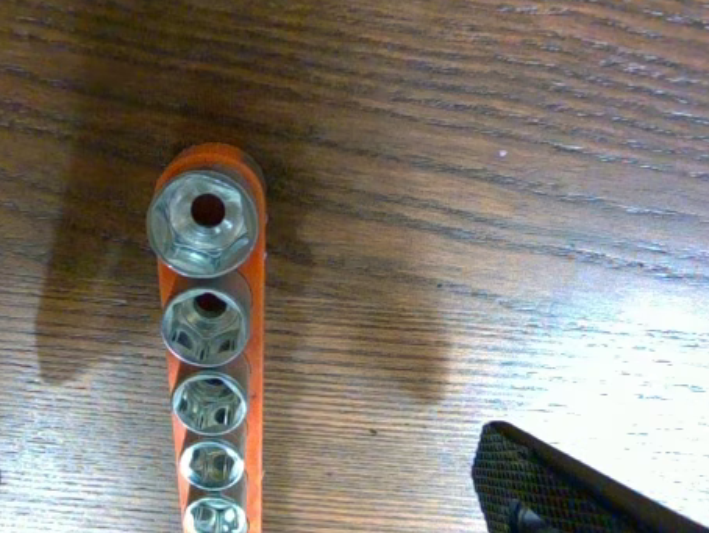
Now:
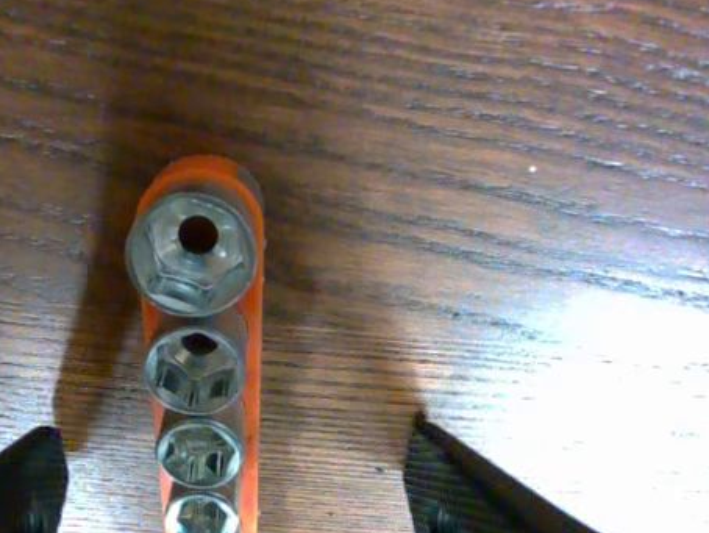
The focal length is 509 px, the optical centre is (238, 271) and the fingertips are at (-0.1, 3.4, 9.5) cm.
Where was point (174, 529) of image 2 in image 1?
[186, 473]
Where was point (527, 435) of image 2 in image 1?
[508, 398]
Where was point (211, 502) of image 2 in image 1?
[220, 450]
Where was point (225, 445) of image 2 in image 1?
[232, 398]
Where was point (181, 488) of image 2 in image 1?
[193, 435]
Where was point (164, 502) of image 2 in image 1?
[178, 449]
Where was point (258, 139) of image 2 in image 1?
[260, 129]
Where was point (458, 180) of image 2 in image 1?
[437, 163]
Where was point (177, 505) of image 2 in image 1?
[189, 451]
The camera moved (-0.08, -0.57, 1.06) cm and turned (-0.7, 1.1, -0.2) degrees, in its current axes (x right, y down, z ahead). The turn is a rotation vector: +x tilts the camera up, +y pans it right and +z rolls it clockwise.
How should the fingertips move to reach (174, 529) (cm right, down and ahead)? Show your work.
Match in image 1: (186, 473)
Lens distortion: small
Corrected for the turn = (186, 473) rotated by (0.7, -1.1, 0.2) degrees = (176, 466)
Shift in y = 466 - 529 = -63 px
Pixels from centre = 466 - 271 = 195 px
Depth = (focal length · move down - pixels from centre · move ahead) / shift = (509 · (-0.57) - 195 · 1.06) / (-63) = (-290.13 - 206.7) / (-63) = -496.83 / (-63) = 7.9 cm
Right of the camera = (x - centre x) · depth / focal length = (174 - 238) · 7.9 / 509 = -1.0 cm
Down from the camera = (y - centre y) · depth / focal length = (529 - 271) · 7.9 / 509 = 4.0 cm
From the fingertips = (right, down, depth) - fingertips = (-1.0, 4.0, 7.9) - (-0.1, 3.4, 9.5) = (-0.9, 0.6, -1.6) cm
Between the fingers? yes
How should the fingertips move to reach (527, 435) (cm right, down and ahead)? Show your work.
Match in image 1: (508, 398)
Lens distortion: small
Corrected for the turn = (508, 398) rotated by (0.7, -1.1, 0.2) degrees = (494, 391)
Shift in y = 391 - 435 = -44 px
Pixels from centre = 391 - 271 = 120 px
Depth = (focal length · move down - pixels from centre · move ahead) / shift = (509 · (-0.57) - 120 · 1.06) / (-44) = (-290.13 - 127.2) / (-44) = -417.33 / (-44) = 9.5 cm
Right of the camera = (x - centre x) · depth / focal length = (527 - 238) · 9.5 / 509 = 5.4 cm
Down from the camera = (y - centre y) · depth / focal length = (435 - 271) · 9.5 / 509 = 3.1 cm
From the fingertips = (right, down, depth) - fingertips = (5.4, 3.1, 9.5) - (-0.1, 3.4, 9.5) = (5.5, -0.3, 0.0) cm
Between the fingers? no
